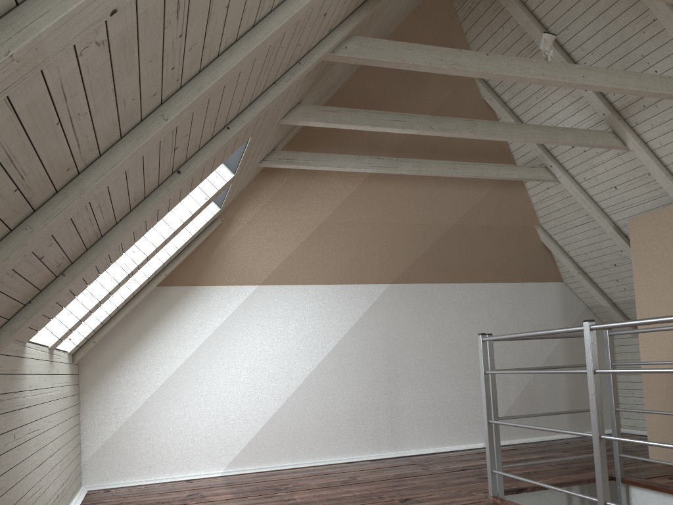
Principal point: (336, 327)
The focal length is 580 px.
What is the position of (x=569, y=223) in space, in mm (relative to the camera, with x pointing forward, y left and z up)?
(4263, -1718, 770)

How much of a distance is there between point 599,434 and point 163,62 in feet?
6.41

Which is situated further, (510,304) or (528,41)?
(510,304)

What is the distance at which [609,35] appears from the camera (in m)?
2.96

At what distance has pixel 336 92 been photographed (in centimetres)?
353

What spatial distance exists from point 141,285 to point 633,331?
2.76 meters

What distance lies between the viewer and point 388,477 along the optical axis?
3.53m

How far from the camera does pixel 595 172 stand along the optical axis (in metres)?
3.72

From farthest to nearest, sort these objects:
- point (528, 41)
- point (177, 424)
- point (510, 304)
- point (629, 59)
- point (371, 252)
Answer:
point (510, 304)
point (371, 252)
point (177, 424)
point (528, 41)
point (629, 59)

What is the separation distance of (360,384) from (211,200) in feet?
6.04

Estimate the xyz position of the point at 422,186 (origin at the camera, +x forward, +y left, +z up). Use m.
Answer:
(4.03, -0.60, 0.98)

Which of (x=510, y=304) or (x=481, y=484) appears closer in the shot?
(x=481, y=484)

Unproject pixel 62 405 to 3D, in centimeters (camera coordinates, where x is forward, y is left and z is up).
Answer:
(299, 142, -40)

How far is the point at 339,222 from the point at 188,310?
1.20m

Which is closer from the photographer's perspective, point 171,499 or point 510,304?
point 171,499

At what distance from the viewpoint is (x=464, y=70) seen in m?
2.36

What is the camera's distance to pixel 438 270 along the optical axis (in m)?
4.46

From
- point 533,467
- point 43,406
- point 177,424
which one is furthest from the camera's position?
point 177,424

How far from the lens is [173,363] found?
3872 mm

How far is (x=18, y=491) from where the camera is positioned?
6.46ft

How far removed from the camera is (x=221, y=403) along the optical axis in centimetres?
395

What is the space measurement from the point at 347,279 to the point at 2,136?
3.44 m

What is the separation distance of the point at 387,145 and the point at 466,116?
57cm
